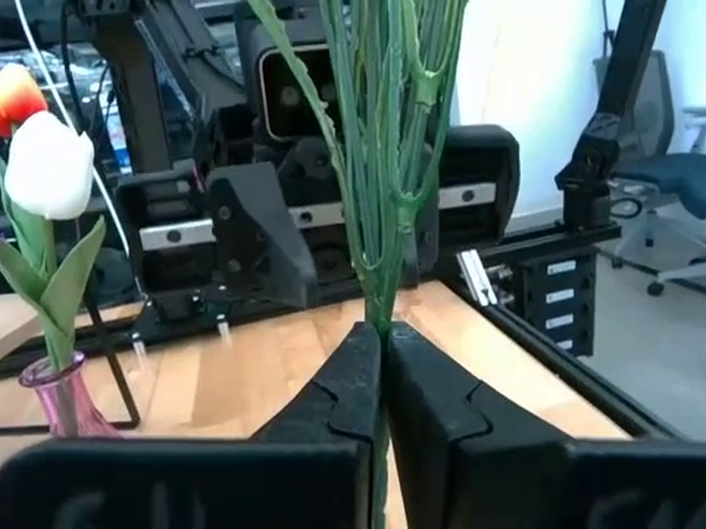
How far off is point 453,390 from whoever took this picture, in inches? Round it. I'd say 3 inches.
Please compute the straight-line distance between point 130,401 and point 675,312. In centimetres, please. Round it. Roughly 227 centimetres in a straight line.
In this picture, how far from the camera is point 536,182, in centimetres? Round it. About 325 centimetres from the camera.
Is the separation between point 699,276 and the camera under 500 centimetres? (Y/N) Y.
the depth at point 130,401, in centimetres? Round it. Approximately 43 centimetres.
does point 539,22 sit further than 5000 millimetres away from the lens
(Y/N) N.
